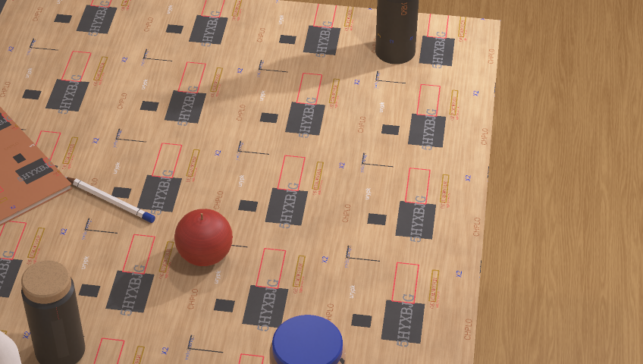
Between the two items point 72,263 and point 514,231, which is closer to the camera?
point 72,263

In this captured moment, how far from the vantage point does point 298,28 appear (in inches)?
86.08

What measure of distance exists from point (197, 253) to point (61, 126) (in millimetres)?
350

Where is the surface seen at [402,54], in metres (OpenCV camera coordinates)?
(0.119, -0.187, 2.119)

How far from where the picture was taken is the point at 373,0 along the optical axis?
345.8 cm

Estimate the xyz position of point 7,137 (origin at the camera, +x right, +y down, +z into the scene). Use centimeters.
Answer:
(-43.6, -6.2, 200.3)

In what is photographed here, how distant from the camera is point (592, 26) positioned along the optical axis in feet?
11.13

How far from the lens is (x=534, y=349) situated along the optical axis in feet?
8.95

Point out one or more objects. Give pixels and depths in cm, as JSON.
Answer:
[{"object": "jar", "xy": [52, 313], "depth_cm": 165.6}]

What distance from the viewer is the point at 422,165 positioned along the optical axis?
1983mm

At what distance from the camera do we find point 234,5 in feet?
7.30

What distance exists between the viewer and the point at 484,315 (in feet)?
9.14

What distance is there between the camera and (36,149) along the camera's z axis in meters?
1.99

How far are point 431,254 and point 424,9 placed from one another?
5.406 feet

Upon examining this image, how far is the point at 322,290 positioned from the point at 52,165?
16.72 inches

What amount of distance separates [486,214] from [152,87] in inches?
42.31

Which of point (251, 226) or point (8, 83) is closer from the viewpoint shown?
point (251, 226)

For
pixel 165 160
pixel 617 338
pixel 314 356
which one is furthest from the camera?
pixel 617 338
